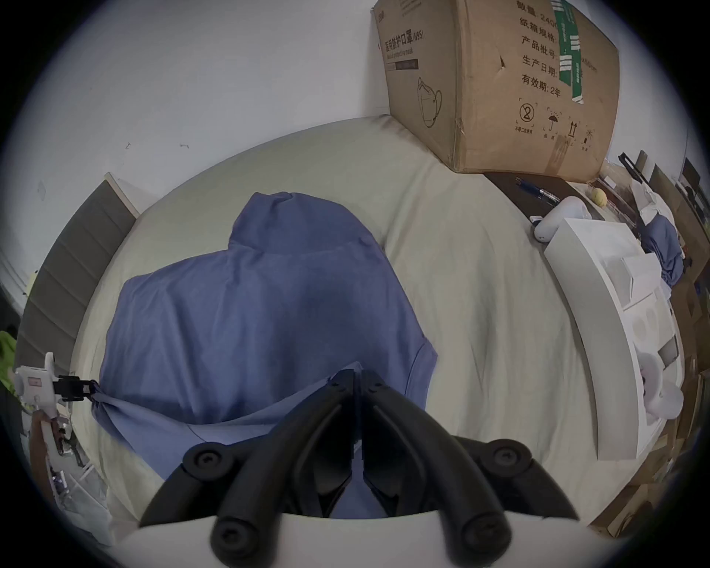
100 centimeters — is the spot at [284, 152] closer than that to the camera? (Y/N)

Y

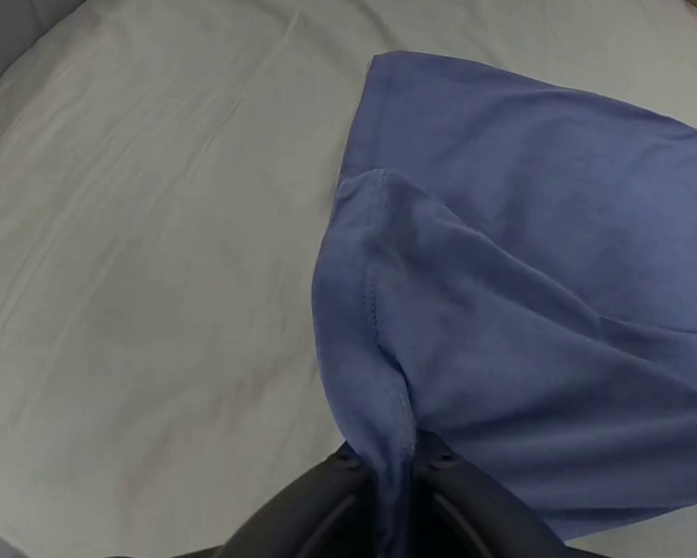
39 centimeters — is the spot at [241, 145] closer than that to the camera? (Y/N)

Y

